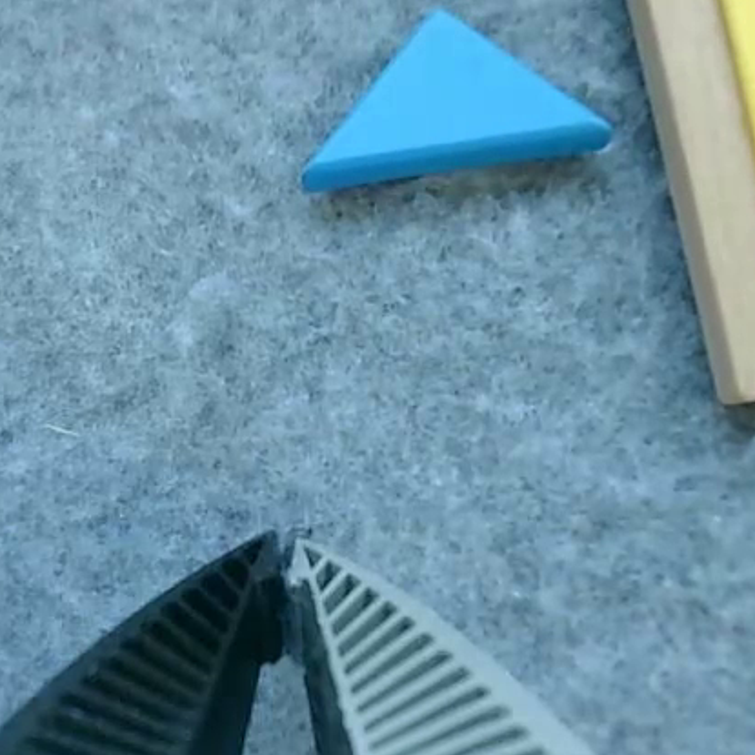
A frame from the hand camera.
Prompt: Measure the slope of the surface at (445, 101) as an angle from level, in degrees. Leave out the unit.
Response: 1

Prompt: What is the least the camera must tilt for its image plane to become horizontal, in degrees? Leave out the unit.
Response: 8

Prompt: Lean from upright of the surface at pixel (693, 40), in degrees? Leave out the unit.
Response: 88

